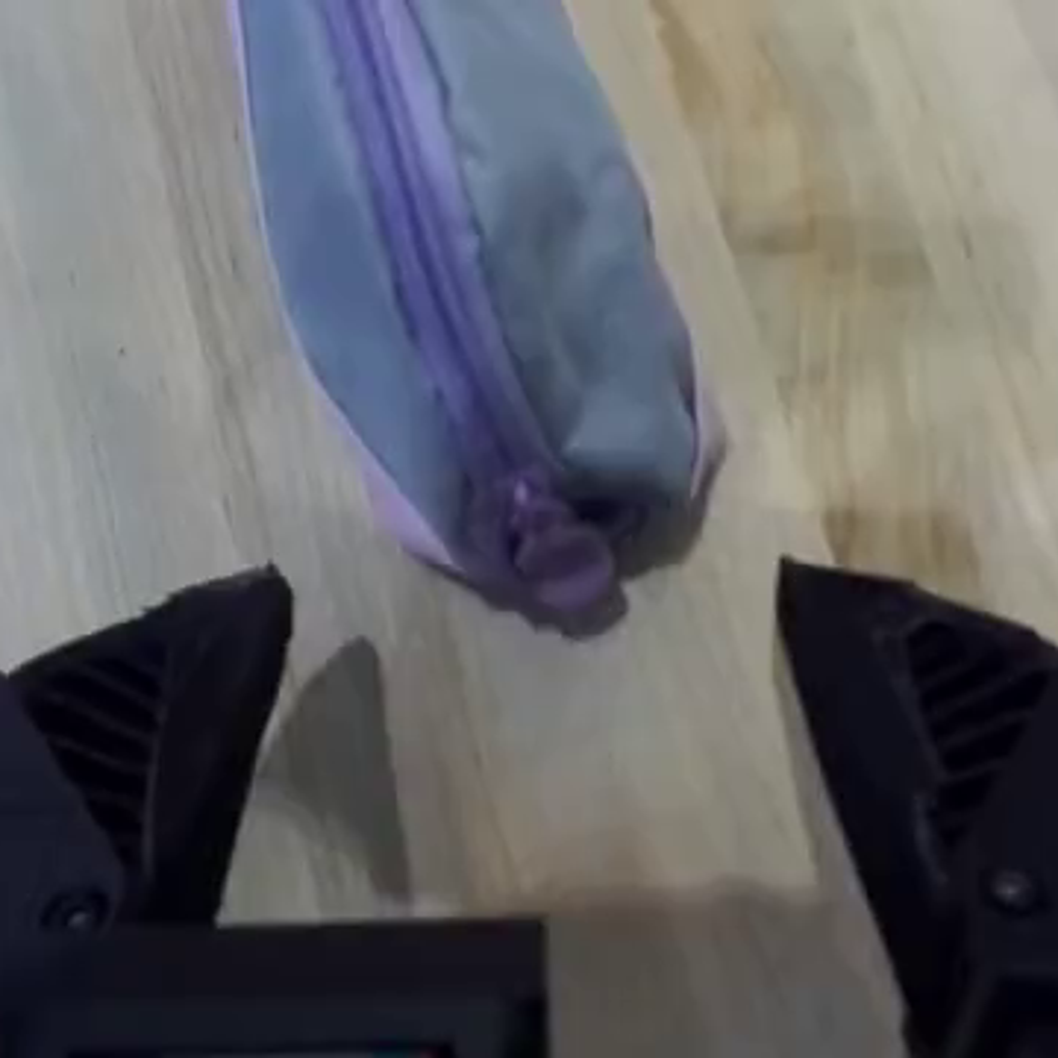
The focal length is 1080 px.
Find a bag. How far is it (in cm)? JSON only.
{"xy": [492, 336], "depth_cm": 17.7}
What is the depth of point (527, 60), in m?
0.196
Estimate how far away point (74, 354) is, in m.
0.277
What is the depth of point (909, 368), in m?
0.263
